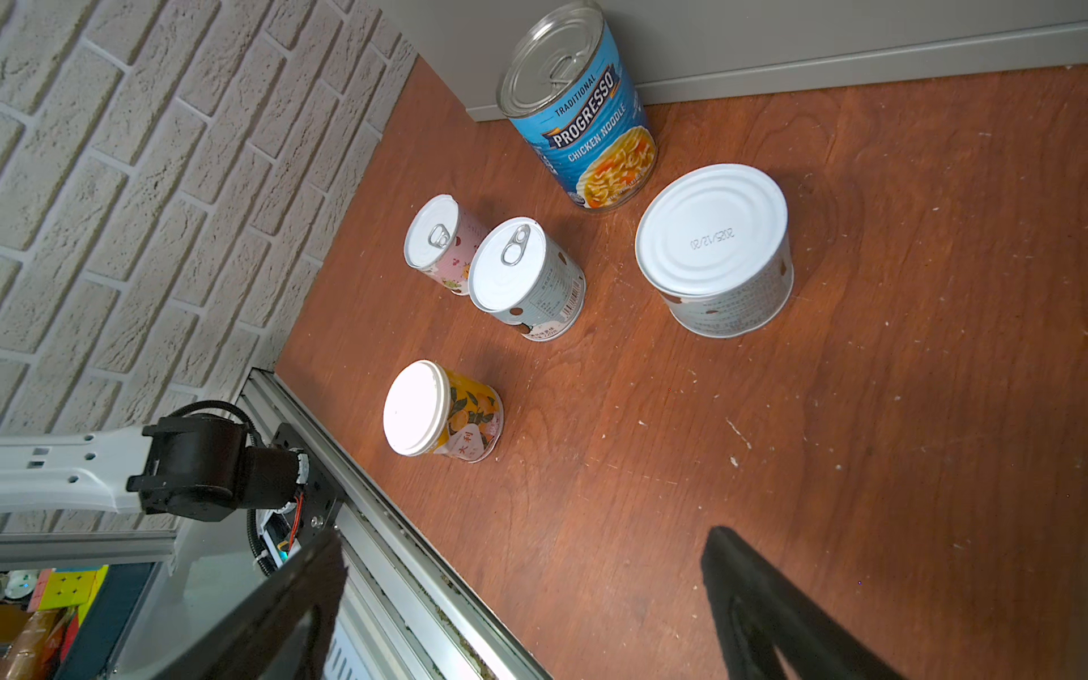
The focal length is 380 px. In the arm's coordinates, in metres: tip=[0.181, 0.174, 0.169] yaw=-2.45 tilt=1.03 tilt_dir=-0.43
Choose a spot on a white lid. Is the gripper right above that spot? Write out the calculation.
White lid: pixel (723, 196)
Where the gripper would land: (687, 526)
Gap right in the picture ≈ 0.059 m
Gap up in the picture ≈ 0.153 m
Picture right, in the arm's axes = (cos(yaw), sin(yaw)) = (cos(-2.45), sin(-2.45)) = (-0.770, -0.638)
Picture up, in the arm's axes = (-sin(yaw), cos(yaw)) = (0.638, -0.770)
Move = gap right × picture right + gap up × picture up = 0.059 × (-0.770, -0.638) + 0.153 × (0.638, -0.770) = (0.052, -0.155) m
Target = tip + move = (0.181, 0.174) + (0.052, -0.155) = (0.233, 0.019) m
Length of the move = √(0.052² + (-0.155)²) = 0.163 m
Lined up (within 0.02 m)? 0.163 ≥ 0.02, so no
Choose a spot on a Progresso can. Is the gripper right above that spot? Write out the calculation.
Progresso can: pixel (568, 97)
Where the gripper would land: (687, 526)
Gap right in the picture ≈ -0.008 m
Gap up in the picture ≈ 0.232 m
Picture right, in the arm's axes = (cos(yaw), sin(yaw)) = (cos(-2.45), sin(-2.45)) = (-0.770, -0.638)
Picture up, in the arm's axes = (-sin(yaw), cos(yaw)) = (0.638, -0.770)
Move = gap right × picture right + gap up × picture up = -0.008 × (-0.770, -0.638) + 0.232 × (0.638, -0.770) = (0.154, -0.174) m
Target = tip + move = (0.181, 0.174) + (0.154, -0.174) = (0.335, 0.000) m
Length of the move = √(0.154² + (-0.174)²) = 0.232 m
Lined up (within 0.02 m)? 0.232 ≥ 0.02, so no
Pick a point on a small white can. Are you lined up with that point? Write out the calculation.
Small white can: pixel (527, 281)
Where the gripper would land: (687, 526)
Gap right in the picture ≈ -0.070 m
Gap up in the picture ≈ 0.149 m
Picture right, in the arm's axes = (cos(yaw), sin(yaw)) = (cos(-2.45), sin(-2.45)) = (-0.770, -0.638)
Picture up, in the arm's axes = (-sin(yaw), cos(yaw)) = (0.638, -0.770)
Move = gap right × picture right + gap up × picture up = -0.070 × (-0.770, -0.638) + 0.149 × (0.638, -0.770) = (0.149, -0.070) m
Target = tip + move = (0.181, 0.174) + (0.149, -0.070) = (0.330, 0.104) m
Length of the move = √(0.149² + (-0.070)²) = 0.165 m
Lined up (within 0.02 m)? 0.165 ≥ 0.02, so no
